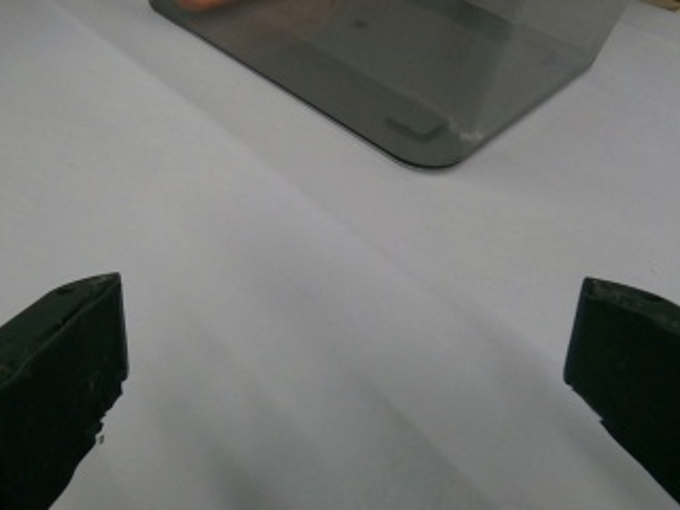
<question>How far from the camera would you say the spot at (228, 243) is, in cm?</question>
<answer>16.1</answer>
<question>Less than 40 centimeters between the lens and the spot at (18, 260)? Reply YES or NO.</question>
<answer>YES</answer>
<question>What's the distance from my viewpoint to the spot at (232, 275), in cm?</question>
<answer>15.3</answer>
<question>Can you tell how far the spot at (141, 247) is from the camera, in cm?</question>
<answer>15.6</answer>
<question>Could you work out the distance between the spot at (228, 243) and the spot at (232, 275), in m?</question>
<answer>0.014</answer>
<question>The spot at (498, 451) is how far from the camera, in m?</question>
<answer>0.126</answer>
